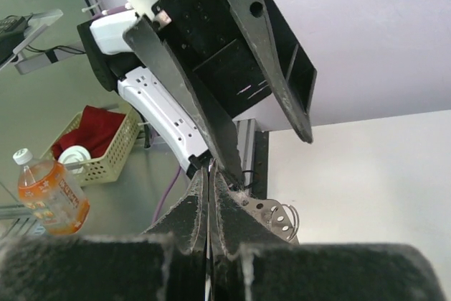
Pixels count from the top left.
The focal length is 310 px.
> depth of the orange drink bottle
1) 95.2cm
2) 59.5cm
3) 243.9cm
4) 152.4cm
2
> What would a ruler say the orange drink bottle is, lengthwise?
1) 19.7cm
2) 9.0cm
1
